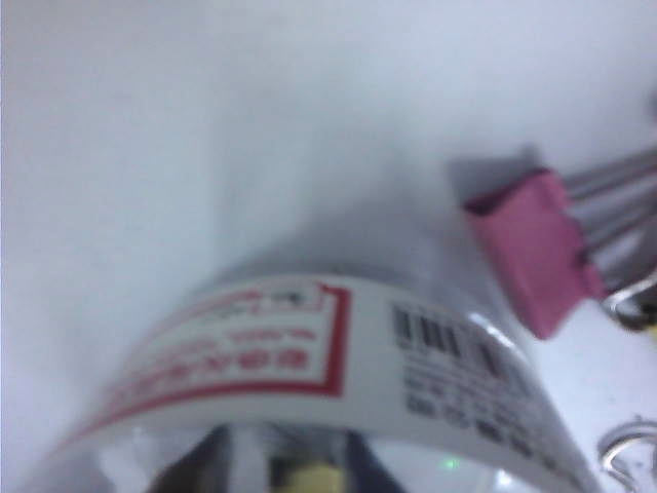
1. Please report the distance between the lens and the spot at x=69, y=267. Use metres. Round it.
About 0.10 m.
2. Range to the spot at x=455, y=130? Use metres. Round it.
About 0.08 m.
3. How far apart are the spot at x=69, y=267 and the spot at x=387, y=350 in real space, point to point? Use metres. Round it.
About 0.07 m.
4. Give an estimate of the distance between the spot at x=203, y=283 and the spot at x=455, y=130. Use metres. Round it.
About 0.06 m.
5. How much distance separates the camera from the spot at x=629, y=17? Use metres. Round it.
About 0.07 m.
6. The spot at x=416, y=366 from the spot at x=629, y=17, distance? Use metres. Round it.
About 0.07 m.
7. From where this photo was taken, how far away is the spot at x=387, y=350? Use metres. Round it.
About 0.08 m.
